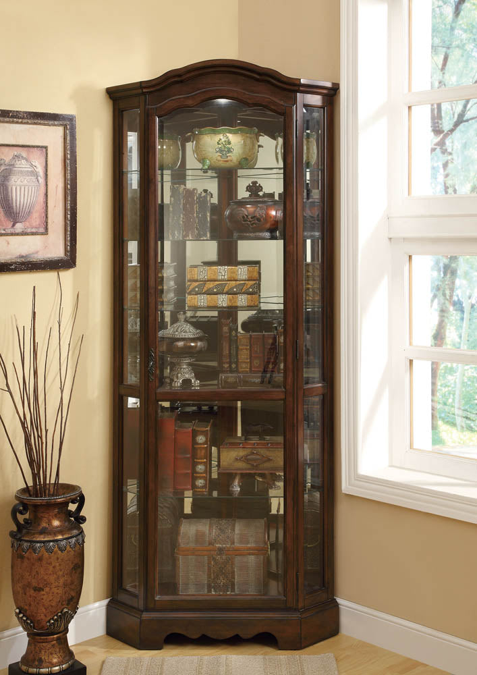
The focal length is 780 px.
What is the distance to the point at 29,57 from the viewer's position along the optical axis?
2.92m

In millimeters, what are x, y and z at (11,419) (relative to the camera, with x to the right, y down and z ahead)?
(-861, 311, 2955)

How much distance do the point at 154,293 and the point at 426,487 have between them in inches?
51.0

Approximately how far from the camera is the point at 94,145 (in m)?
3.16

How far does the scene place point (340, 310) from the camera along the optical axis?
3.21 metres

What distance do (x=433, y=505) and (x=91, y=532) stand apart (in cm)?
139

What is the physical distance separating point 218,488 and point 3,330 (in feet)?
3.51

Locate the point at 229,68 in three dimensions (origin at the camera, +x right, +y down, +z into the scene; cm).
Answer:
(-3, -104, 302)

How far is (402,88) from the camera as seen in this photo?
3188 millimetres

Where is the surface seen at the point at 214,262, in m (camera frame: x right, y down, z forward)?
(-0.10, -0.30, 3.15)

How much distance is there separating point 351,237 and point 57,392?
134 cm

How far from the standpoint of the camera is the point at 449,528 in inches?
114

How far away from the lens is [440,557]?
2945 millimetres

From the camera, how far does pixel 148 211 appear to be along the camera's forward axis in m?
3.08

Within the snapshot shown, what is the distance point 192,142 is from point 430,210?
0.99 meters

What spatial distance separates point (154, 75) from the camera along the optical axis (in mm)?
3283

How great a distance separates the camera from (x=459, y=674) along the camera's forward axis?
289 cm

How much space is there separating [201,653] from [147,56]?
2442 mm
